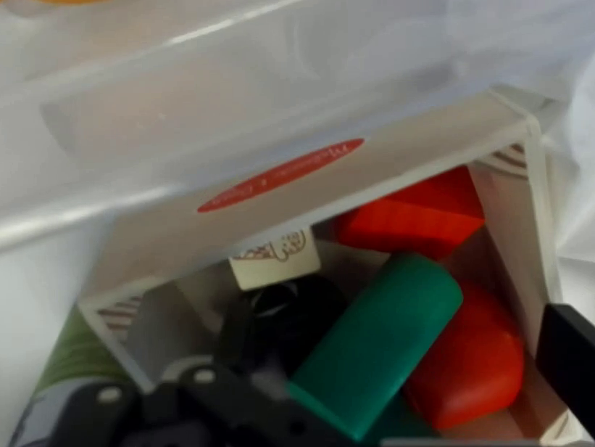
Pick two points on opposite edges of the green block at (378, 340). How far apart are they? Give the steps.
True span: about 2.8 cm
Edge pixels: (342, 313), (414, 367)
Span in pixels = sqrt((414 - 342)^2 + (367 - 313)^2) = 90 px
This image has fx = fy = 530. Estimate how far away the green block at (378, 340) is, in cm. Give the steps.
Distance = focal length * true span / span in pixels = 530 * 2.8 / 90 = 16.5 cm
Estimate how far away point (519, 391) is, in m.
0.20
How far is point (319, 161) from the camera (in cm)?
15.4
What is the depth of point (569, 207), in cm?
15.6
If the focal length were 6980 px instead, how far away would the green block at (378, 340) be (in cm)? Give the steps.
Distance = focal length * true span / span in pixels = 6980 * 2.8 / 90 = 217.2 cm
